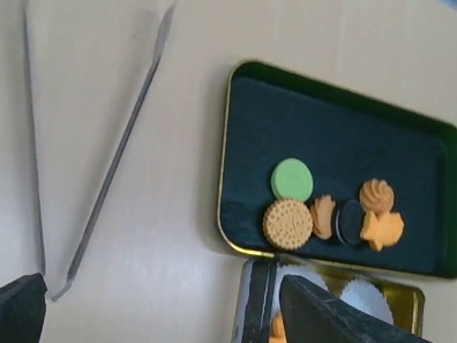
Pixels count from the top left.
Which side of the round tan cookie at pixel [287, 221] is the midpoint between the round tan cookie and the orange fish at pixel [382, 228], right or left?

Right

Which answer, right or left, is the mistaken side of the gripper where the round tan cookie sits in the camera view?

Left

From the middle of the image, which direction, right or left, should a sideways sweep go so that it meets the orange fish on its way to the border?

Right

Does the part of the tray at pixel [352, 138] lie within pixel columns 0 to width / 2?

No

Assuming grippers parked at each side edge of the image and the closer one picks things up, will the right gripper pick up the tray at pixel [352, 138]?

Yes

